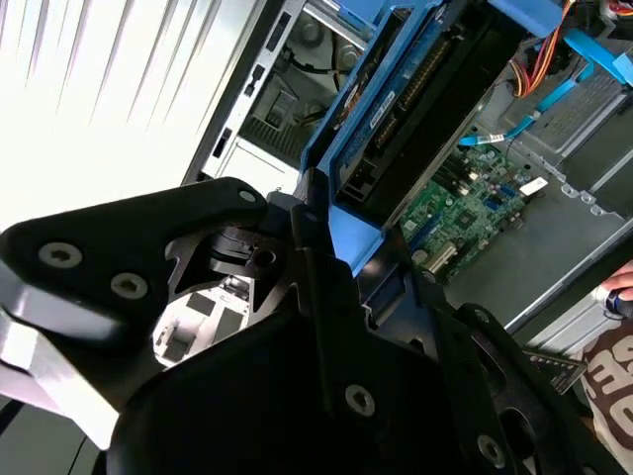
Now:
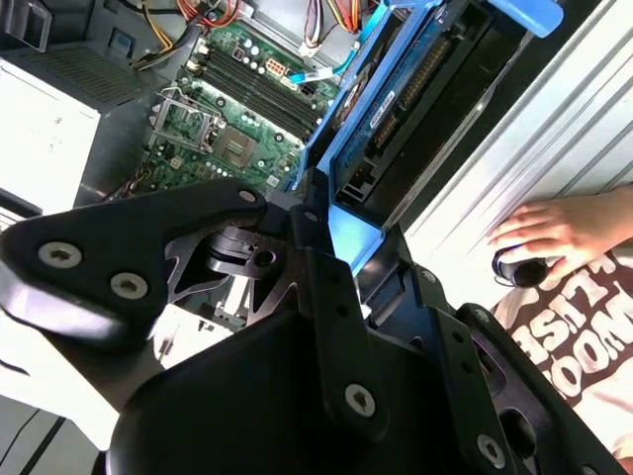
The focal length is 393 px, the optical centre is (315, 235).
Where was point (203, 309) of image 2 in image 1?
hidden
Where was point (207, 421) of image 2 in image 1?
on the gripper
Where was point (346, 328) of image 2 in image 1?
on the gripper
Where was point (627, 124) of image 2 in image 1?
out of view
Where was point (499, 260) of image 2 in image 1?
[618, 298]
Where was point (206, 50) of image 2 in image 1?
hidden
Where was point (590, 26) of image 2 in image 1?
out of view
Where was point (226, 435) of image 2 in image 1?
on the gripper
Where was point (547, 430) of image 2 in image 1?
on the gripper
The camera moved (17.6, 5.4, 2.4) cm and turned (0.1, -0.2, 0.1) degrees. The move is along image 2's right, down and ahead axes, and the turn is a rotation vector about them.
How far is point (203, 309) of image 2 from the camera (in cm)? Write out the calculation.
Same point in image 1: hidden, so can't triangulate
Depth by eye ≈ 40.1 cm
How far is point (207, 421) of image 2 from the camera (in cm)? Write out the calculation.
Same point in image 1: it moves with the camera, so can't triangulate
Depth by eye ≈ 5.8 cm
